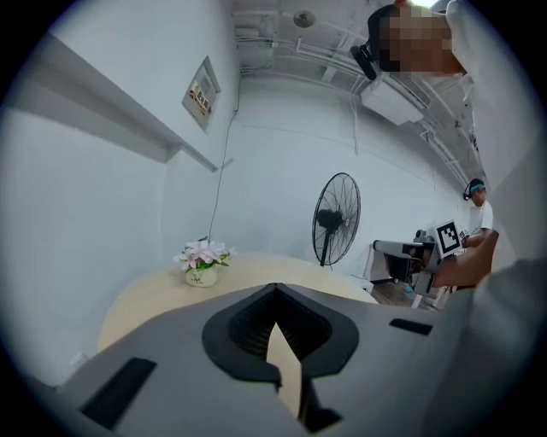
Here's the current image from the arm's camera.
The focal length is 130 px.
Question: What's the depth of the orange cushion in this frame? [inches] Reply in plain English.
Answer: I can't find the orange cushion in this picture.

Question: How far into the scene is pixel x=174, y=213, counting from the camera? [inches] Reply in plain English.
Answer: By my estimate, pixel x=174, y=213 is 33.0 inches from the camera.

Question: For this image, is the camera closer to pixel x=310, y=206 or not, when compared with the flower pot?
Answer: no

